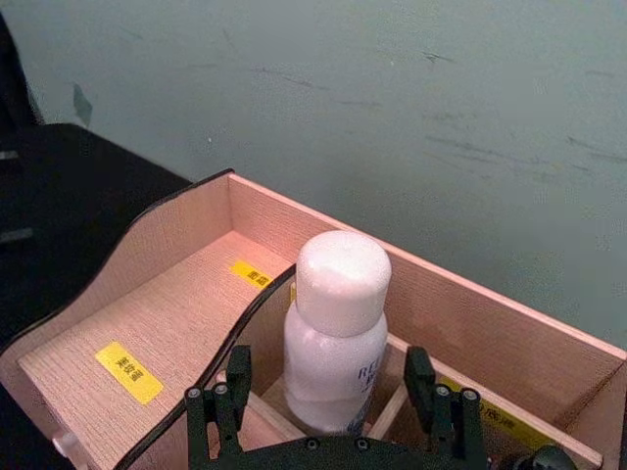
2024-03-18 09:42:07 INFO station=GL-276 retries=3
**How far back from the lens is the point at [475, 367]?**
roughly 9.2 inches

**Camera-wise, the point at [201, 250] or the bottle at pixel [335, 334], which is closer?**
the bottle at pixel [335, 334]

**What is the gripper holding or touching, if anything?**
Nothing that can be clearly seen

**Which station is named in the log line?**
The station is GL-276.

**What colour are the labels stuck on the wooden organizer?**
The labels are yellow.

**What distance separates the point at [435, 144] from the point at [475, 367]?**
roughly 6.9 inches

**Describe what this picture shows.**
A white bottle stands in a compartment of a light wooden organizer with yellow labels, next to a grey-green wall, with a black gripper at the bottom of the view.

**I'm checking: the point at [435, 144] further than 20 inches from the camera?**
nope

